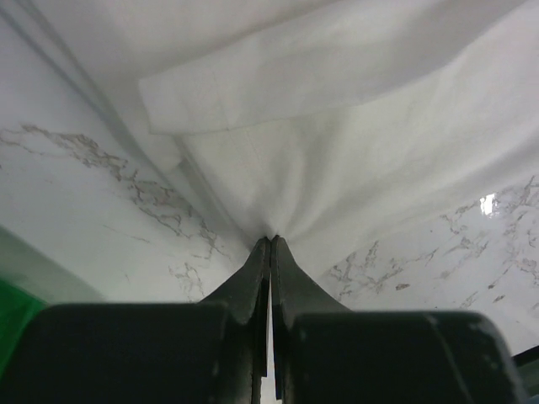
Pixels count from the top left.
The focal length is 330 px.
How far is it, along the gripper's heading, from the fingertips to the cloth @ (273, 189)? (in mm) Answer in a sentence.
For the fingertips to be even with the cloth @ (273, 189), the arm must advance 21 millimetres.
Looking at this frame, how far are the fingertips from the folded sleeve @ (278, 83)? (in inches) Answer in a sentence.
Distance from the claw tips to the folded sleeve @ (278, 83) is estimated at 2.7 inches.
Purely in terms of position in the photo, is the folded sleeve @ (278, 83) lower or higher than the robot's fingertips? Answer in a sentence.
The folded sleeve @ (278, 83) is higher in the photo.
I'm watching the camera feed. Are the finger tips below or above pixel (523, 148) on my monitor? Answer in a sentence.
The finger tips appear below pixel (523, 148) in the camera image.
